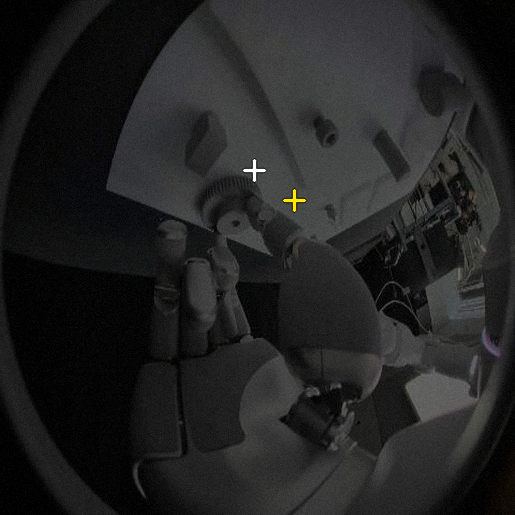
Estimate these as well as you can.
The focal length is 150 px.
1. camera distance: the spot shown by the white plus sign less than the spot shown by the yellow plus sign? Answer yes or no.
Yes.
